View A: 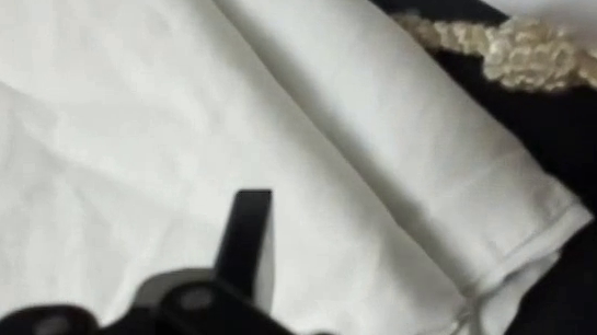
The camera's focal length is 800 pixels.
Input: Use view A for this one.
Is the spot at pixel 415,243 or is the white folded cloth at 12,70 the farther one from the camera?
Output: the white folded cloth at 12,70
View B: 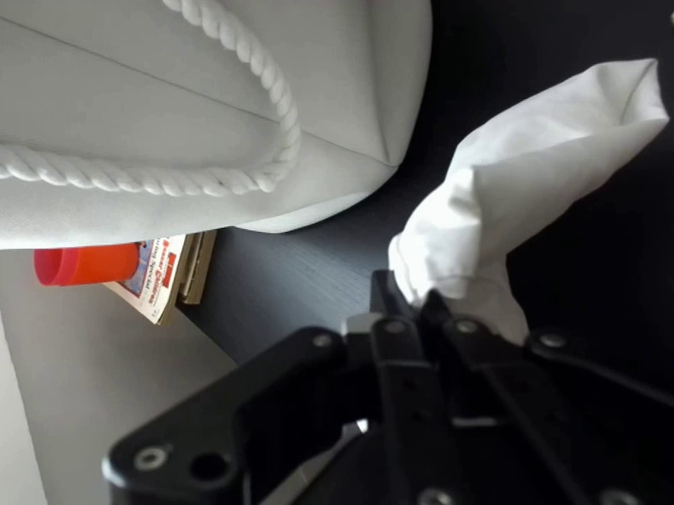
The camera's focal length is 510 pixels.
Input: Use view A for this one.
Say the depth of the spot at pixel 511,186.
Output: 19.1cm
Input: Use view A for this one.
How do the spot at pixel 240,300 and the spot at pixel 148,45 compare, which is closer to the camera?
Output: the spot at pixel 240,300
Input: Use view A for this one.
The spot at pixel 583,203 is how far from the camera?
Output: 20.1cm
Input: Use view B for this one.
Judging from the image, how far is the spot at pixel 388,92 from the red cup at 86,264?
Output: 43.4cm
